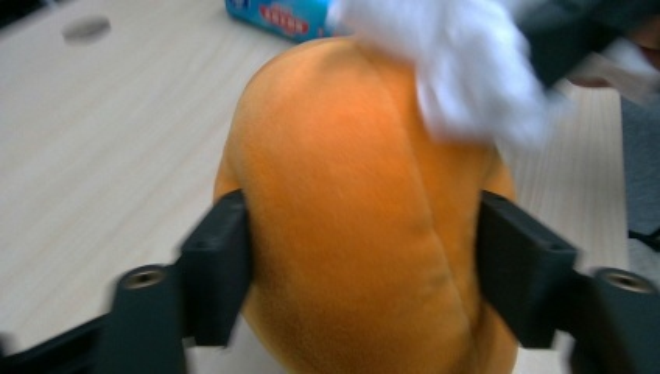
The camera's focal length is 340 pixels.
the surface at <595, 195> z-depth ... 8.4 inches.
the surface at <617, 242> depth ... 7.7 inches.
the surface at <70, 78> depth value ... 12.4 inches.
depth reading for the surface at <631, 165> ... 39.7 inches.
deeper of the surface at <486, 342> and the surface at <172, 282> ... The surface at <486, 342>.
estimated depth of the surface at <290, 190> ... 3.0 inches.
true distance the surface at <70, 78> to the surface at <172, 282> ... 13.9 inches.
